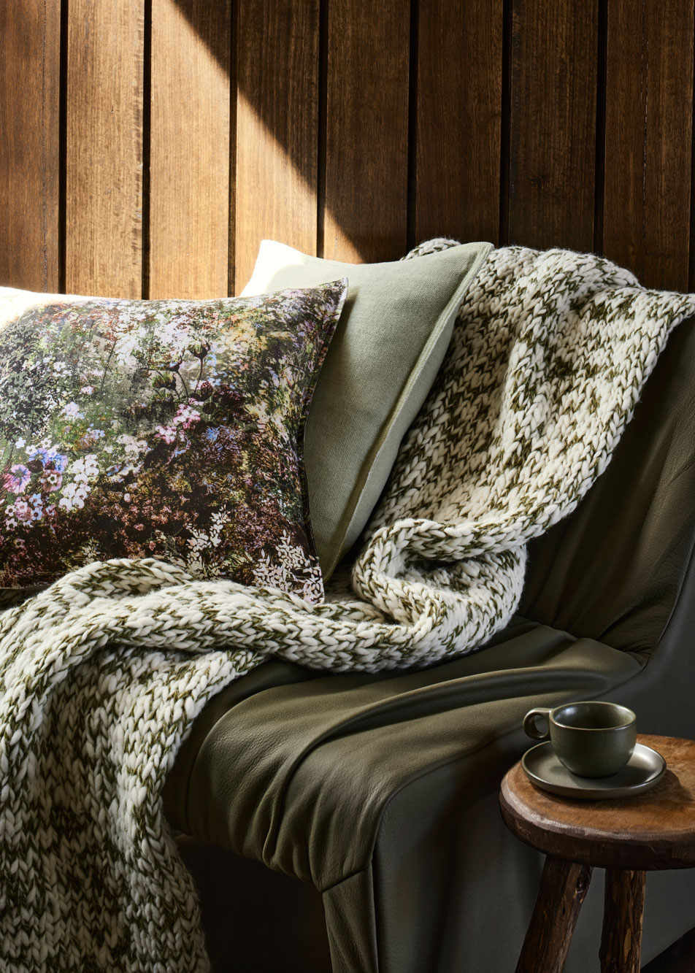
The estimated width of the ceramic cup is 8 cm.
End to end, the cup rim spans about 9 cm.
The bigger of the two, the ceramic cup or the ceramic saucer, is the ceramic saucer.
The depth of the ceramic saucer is 136 cm.
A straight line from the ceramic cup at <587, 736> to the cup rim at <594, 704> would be 7 cm long.
